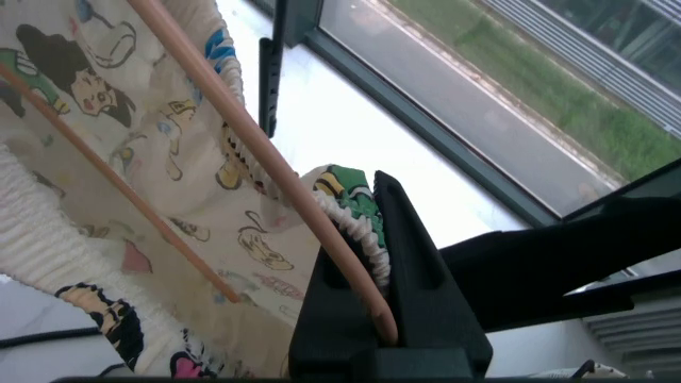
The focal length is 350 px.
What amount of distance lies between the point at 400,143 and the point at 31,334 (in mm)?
1157

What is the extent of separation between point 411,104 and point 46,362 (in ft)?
4.18

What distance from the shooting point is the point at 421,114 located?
1221 mm

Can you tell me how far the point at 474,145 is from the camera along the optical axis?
3.923ft

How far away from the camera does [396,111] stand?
48.29 inches

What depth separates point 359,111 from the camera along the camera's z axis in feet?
4.02

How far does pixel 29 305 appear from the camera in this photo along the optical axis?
855mm

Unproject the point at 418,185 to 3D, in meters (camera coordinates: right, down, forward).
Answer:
(0.263, -0.016, 1.134)

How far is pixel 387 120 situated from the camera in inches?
48.26

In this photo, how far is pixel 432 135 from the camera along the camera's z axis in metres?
1.19

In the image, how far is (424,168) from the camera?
1.16 m

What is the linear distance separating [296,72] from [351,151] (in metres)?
0.38

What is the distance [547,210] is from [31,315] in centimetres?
151.0

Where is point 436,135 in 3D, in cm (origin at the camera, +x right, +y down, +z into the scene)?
(33.8, -18.9, 118.7)

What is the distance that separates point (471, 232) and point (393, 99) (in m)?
0.53

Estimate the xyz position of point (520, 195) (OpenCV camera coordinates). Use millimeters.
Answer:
(605, 16, 1138)

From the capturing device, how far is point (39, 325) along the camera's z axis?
33.19 inches

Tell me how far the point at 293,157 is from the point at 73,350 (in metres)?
0.76
